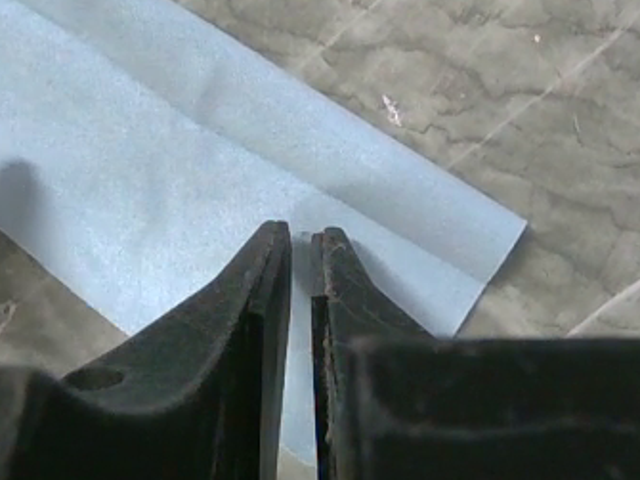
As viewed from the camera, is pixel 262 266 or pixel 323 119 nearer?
pixel 262 266

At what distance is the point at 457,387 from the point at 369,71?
0.373 feet

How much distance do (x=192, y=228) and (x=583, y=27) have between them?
8.9cm

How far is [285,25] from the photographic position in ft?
0.50

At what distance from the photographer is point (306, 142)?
151mm

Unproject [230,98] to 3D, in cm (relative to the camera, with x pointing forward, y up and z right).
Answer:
(15.4, 2.9, -1.9)

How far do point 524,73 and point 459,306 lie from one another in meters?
0.05

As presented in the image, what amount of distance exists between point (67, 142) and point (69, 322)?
0.04m

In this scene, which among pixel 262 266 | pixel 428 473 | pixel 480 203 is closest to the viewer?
pixel 428 473

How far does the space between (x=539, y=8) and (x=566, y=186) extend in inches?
1.34

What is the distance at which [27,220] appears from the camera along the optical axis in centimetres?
17.6

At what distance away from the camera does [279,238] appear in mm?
137

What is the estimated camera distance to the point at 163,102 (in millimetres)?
158

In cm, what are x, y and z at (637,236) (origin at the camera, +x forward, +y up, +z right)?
(13.9, 0.1, 5.9)

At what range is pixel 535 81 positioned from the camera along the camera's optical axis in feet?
0.46

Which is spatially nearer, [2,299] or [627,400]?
[627,400]

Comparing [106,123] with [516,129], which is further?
[106,123]

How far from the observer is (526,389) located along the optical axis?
0.04 meters

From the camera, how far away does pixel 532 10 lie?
0.451 ft

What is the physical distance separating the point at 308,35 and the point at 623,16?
0.06m

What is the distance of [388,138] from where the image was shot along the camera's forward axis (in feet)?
0.48

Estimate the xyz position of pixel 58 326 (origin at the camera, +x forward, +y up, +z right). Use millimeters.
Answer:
(178, -19, -61)

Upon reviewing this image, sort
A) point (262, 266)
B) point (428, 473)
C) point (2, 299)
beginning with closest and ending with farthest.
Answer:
point (428, 473), point (262, 266), point (2, 299)
